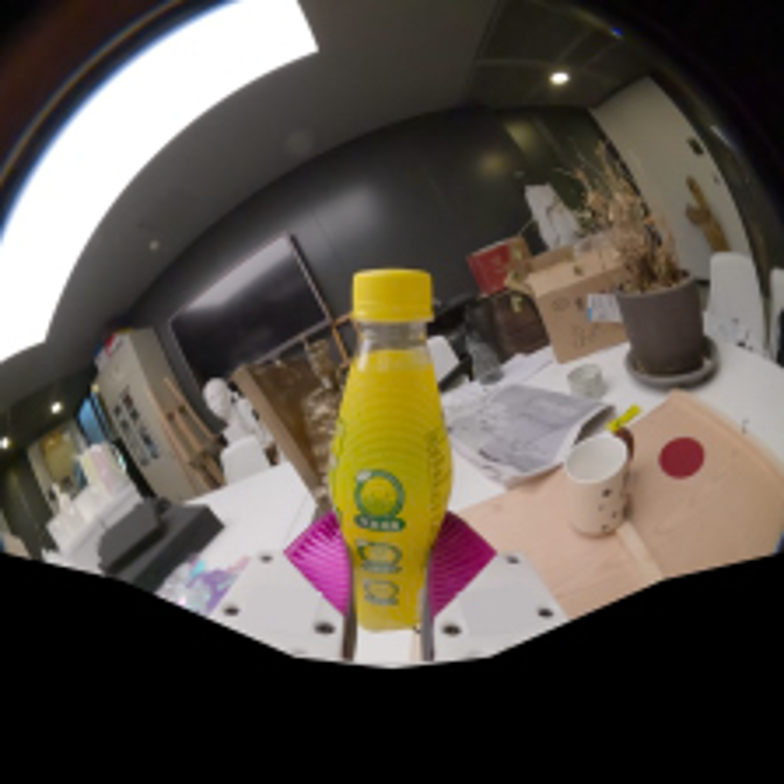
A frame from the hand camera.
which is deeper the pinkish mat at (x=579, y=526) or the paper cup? The pinkish mat.
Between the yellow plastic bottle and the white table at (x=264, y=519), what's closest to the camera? The yellow plastic bottle.
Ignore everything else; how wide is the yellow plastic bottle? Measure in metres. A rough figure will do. 0.04 m.
